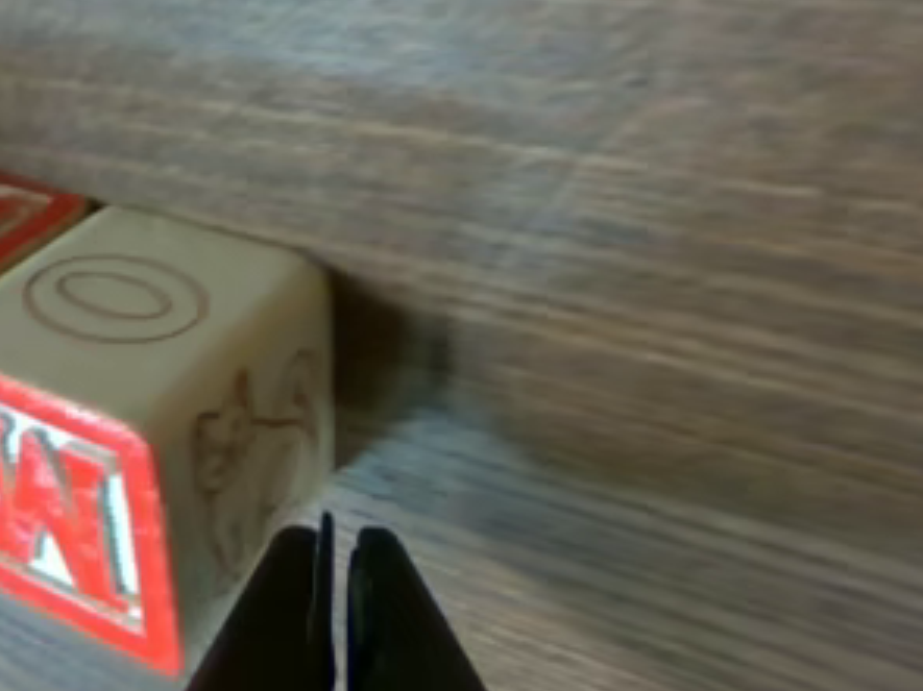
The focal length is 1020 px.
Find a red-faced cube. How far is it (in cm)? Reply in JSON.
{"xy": [120, 379], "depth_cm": 8.8}
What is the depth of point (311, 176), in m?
0.100
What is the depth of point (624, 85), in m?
0.081
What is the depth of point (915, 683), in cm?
9.1
